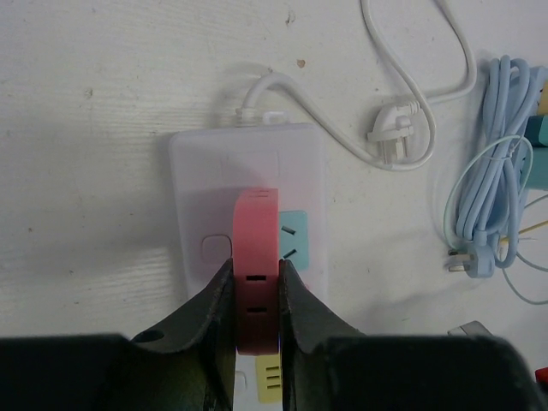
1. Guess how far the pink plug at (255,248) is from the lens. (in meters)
0.121
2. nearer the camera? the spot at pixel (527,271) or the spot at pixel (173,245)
spot at pixel (173,245)
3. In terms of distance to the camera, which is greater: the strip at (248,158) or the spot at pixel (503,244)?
spot at pixel (503,244)
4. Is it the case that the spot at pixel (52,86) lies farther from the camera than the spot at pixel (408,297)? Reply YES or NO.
NO.
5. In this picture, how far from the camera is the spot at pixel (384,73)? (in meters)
0.257
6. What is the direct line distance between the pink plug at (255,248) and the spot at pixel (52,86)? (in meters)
0.125
